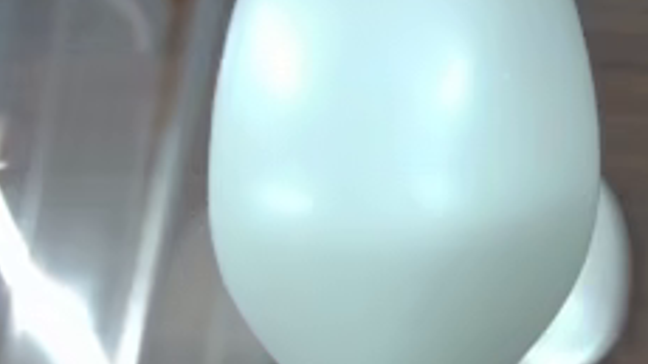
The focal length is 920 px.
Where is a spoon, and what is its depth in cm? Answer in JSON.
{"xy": [407, 97], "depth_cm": 8.3}
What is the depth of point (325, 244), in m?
0.083
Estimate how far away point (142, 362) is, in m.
0.288
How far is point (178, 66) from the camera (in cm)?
30.3
